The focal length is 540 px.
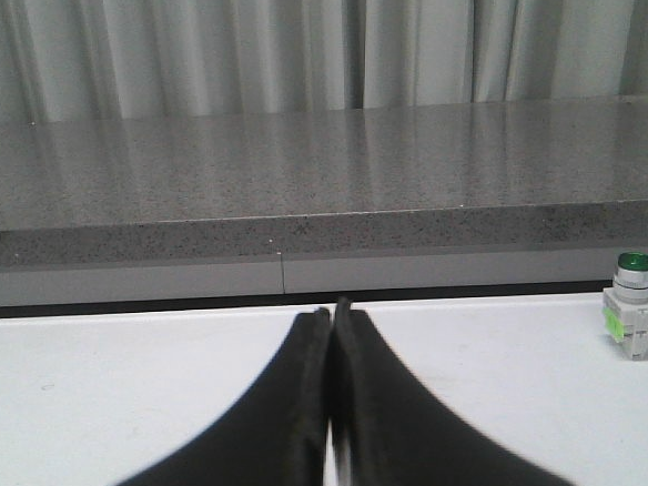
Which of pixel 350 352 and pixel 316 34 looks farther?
pixel 316 34

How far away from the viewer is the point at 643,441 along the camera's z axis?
0.356 m

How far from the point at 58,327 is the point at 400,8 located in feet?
2.760

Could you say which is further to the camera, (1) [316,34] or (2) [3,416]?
(1) [316,34]

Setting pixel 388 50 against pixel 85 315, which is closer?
pixel 85 315

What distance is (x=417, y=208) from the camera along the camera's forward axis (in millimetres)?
506

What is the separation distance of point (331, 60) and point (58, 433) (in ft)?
2.791

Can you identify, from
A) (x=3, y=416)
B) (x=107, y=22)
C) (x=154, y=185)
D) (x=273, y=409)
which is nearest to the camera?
(x=273, y=409)

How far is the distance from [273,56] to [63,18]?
1.332 feet

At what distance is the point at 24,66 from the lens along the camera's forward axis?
1086mm

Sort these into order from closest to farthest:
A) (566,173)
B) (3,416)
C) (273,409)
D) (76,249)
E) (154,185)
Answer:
(273,409), (3,416), (76,249), (566,173), (154,185)

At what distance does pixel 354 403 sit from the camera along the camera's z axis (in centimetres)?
8.2

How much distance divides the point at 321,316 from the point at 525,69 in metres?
1.082

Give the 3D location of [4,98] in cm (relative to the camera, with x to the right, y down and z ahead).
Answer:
(-63.8, -29.0, 109.5)

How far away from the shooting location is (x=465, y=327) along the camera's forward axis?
1.609 ft

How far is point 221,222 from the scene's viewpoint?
51.0cm

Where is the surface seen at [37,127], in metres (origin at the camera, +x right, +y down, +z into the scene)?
(-0.563, -0.228, 1.075)

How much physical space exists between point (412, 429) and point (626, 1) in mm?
1194

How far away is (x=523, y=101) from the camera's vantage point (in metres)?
1.064

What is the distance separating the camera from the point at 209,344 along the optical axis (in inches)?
19.27

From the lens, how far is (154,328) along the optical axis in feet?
1.707

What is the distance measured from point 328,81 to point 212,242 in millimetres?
658

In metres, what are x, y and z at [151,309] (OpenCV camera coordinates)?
(-0.175, 0.067, 0.559)
